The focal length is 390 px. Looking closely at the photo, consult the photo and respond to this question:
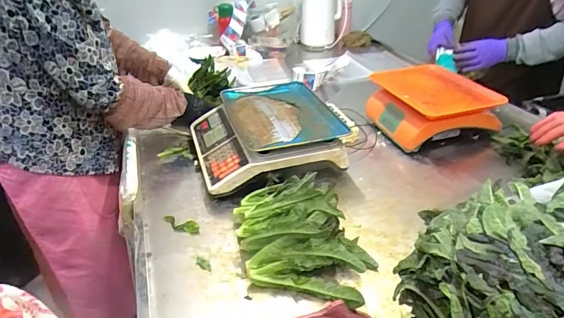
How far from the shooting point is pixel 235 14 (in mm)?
1477

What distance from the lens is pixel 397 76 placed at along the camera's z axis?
1.075 metres

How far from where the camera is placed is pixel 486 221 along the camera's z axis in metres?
0.419

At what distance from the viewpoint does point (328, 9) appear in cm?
156.0

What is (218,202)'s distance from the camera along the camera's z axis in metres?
0.811

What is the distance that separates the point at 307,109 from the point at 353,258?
439mm

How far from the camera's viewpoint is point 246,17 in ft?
4.809

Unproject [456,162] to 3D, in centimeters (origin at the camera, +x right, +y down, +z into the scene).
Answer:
(42.8, 0.9, 94.5)

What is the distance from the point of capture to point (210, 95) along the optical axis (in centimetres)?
113.2

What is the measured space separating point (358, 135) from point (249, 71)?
633mm

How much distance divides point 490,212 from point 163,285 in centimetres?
49.1

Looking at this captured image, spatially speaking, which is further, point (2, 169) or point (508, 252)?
point (2, 169)

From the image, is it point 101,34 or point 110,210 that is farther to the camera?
point 110,210

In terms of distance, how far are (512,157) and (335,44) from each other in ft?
3.067

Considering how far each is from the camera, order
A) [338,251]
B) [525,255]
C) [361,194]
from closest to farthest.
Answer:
[525,255] < [338,251] < [361,194]

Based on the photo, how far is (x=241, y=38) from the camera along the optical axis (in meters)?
1.563

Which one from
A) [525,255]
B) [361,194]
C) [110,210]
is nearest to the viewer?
[525,255]

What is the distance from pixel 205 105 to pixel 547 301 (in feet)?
2.913

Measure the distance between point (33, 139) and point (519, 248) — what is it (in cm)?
88.7

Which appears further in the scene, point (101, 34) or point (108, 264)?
point (108, 264)

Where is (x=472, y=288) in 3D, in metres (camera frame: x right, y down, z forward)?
(0.179, 0.122, 0.363)

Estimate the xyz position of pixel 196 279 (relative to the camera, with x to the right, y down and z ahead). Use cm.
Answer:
(-14.1, 20.1, 64.0)

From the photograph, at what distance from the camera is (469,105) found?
90.7 centimetres
